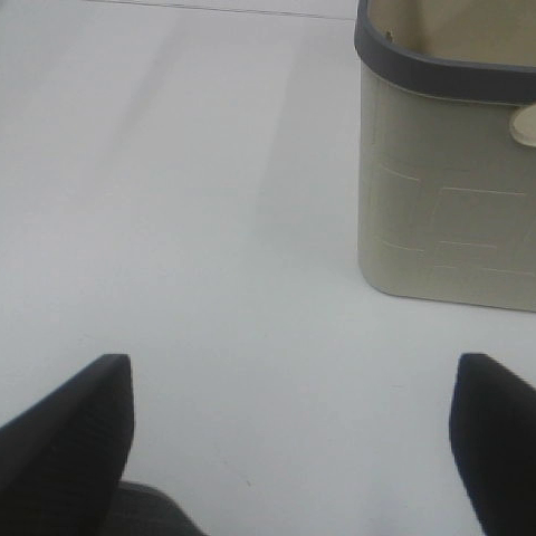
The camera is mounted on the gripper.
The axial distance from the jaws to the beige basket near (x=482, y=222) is 0.221 meters.
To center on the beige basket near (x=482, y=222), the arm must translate right.
